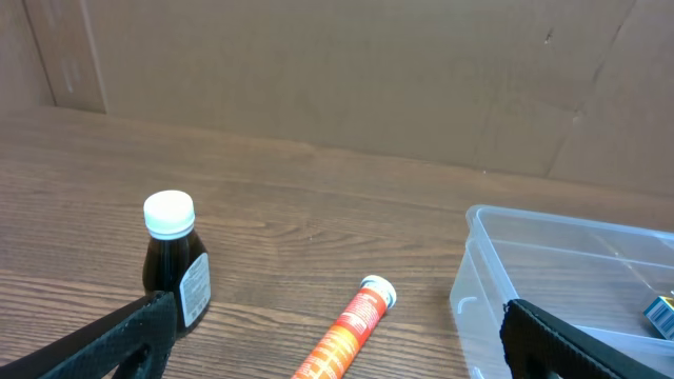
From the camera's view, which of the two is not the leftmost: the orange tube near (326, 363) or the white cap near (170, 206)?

The orange tube

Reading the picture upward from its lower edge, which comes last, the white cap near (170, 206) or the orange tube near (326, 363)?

The white cap

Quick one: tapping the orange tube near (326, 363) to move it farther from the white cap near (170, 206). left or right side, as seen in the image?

Left

